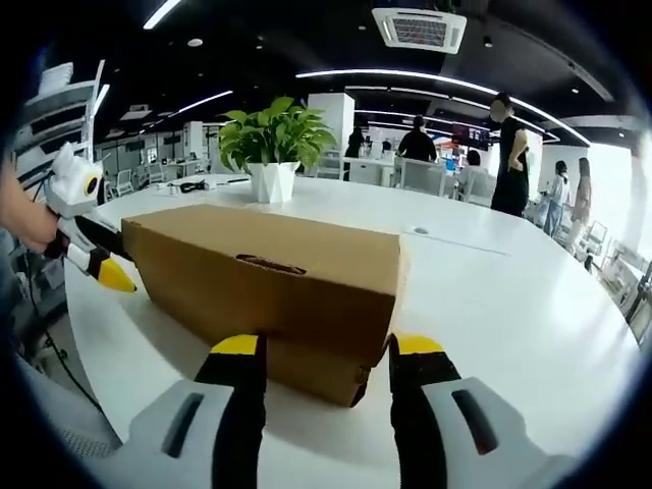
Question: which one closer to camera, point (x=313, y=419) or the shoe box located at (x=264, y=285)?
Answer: shoe box located at (x=264, y=285)

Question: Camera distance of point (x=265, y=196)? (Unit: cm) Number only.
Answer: 64.9

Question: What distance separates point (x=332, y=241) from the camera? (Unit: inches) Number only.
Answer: 5.2

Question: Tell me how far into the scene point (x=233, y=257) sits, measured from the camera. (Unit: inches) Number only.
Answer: 4.0

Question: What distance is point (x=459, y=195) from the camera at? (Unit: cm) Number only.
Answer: 225.9

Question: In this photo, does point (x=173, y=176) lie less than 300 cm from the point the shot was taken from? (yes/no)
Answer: No

